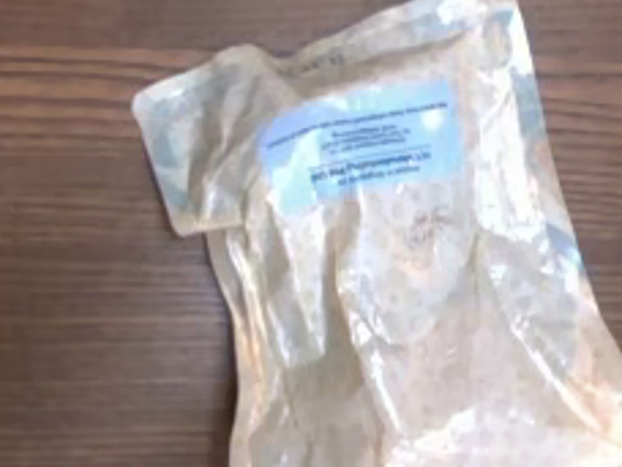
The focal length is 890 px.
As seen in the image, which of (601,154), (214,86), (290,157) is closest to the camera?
(290,157)

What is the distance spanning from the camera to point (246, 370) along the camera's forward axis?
0.31m

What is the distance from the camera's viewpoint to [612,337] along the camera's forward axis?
0.35m

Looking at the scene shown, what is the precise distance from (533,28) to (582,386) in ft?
0.47

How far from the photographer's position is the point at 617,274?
0.35 meters

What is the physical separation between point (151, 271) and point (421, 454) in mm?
115

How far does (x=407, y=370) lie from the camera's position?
11.85 inches

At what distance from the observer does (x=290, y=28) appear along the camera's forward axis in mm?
336

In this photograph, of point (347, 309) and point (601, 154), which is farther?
point (601, 154)

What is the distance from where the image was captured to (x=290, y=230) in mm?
300

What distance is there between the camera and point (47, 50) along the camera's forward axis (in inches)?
12.76

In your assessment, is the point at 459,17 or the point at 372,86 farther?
the point at 459,17

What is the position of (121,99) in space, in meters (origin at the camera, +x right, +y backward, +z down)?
(-0.069, -0.327, -0.049)

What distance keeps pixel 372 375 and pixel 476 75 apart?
118 mm

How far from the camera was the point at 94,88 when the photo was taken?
0.33 meters

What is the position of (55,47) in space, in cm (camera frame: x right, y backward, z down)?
(-9.2, -32.5, -6.8)

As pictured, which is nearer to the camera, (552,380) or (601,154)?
(552,380)

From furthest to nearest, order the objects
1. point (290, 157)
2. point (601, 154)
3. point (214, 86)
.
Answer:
point (601, 154), point (214, 86), point (290, 157)

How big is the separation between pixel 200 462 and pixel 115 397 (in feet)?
0.12

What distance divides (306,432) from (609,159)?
162 millimetres

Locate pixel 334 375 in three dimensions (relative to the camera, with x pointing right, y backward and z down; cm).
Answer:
(0.8, -30.1, 4.7)

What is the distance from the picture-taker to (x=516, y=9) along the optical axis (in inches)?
13.06

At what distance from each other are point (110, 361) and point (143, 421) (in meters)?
0.02
